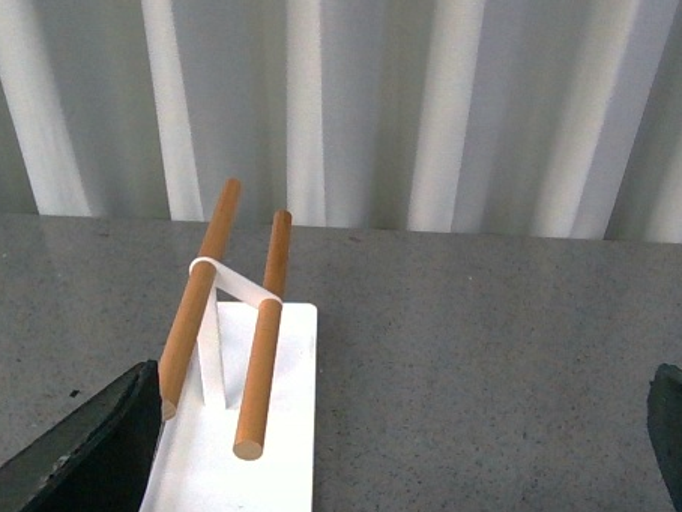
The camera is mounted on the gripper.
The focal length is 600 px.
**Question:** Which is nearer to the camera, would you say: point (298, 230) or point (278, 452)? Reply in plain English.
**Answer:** Comparing point (298, 230) with point (278, 452), the nearer to the camera is point (278, 452).

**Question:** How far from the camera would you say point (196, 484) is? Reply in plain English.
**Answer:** From the viewpoint of this photo, point (196, 484) is 39.3 cm away.

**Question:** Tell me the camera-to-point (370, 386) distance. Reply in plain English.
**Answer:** The distance from the camera to point (370, 386) is 47.9 cm.

